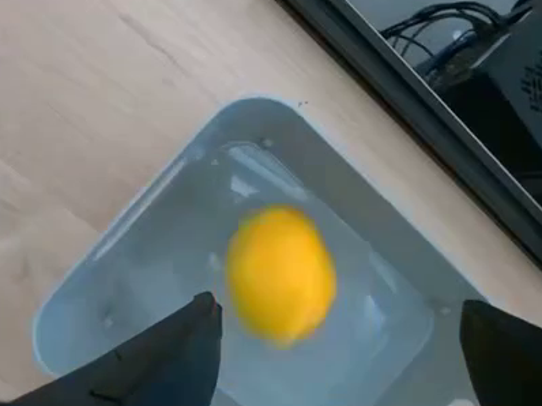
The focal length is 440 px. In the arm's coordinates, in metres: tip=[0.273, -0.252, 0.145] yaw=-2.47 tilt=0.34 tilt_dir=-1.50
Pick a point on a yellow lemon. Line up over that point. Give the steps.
Yellow lemon: pixel (282, 275)
Going straight down, the gripper lands at: (287, 260)
Gap right in the image ≈ -0.002 m
Gap up in the image ≈ -0.007 m
Image right, in the arm's axes = (cos(yaw), sin(yaw)) = (cos(-2.47), sin(-2.47)) = (-0.783, -0.622)
Image up, in the arm's axes = (-sin(yaw), cos(yaw)) = (0.622, -0.783)
Move = gap right · image right + gap up · image up = -0.002 · (-0.783, -0.622) + (-0.007) · (0.622, -0.783) = (-0.003, 0.007) m
New position = tip + move = (0.273, -0.252) + (-0.003, 0.007) = (0.270, -0.245) m
Length of the move = √((-0.003)² + 0.007²) = 0.008 m
Lined up before the move (within 0.02 m)? 0.008 < 0.02, so yes
